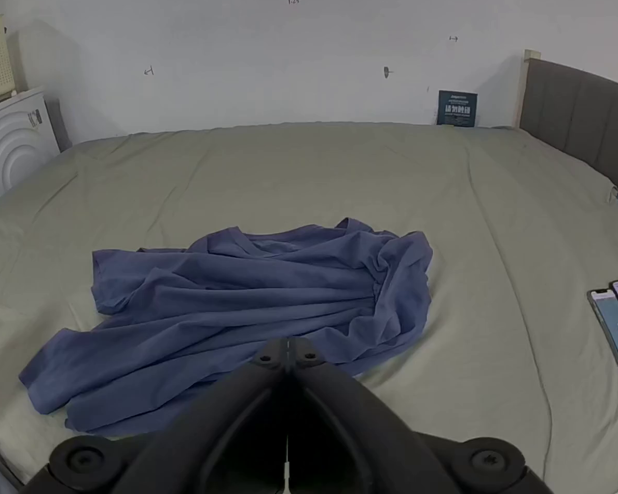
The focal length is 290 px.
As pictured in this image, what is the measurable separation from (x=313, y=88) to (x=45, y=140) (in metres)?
1.287

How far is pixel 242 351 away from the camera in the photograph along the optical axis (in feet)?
0.990

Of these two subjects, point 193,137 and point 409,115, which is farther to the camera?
point 409,115

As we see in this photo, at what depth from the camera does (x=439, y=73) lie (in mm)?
942

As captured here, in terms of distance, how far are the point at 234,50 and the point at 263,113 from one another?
28.2cm

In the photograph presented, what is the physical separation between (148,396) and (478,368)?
1.164 ft

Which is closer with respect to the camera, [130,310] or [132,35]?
[130,310]

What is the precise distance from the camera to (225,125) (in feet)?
3.673

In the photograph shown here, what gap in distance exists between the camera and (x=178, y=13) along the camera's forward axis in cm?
81.9

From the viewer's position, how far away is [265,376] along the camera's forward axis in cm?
8.6

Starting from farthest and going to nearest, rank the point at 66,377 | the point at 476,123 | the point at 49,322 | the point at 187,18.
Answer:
the point at 476,123, the point at 187,18, the point at 49,322, the point at 66,377

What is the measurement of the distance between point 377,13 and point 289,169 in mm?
736

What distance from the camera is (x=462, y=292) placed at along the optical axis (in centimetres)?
36.6

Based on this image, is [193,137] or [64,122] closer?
[193,137]

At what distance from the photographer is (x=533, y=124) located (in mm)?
824

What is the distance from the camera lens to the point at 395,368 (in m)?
0.294

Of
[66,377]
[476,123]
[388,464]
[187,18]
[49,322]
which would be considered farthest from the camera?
[476,123]

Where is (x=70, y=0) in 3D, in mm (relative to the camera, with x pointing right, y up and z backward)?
(-1091, 1107, -701)

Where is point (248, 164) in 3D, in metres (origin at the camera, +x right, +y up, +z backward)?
(-0.150, 0.203, -0.698)

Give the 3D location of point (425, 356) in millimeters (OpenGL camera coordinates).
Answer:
(130, -124, -302)

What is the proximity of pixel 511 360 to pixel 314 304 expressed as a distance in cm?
25.3

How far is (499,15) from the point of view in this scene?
0.749 metres

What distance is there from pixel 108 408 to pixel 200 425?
28.2 cm
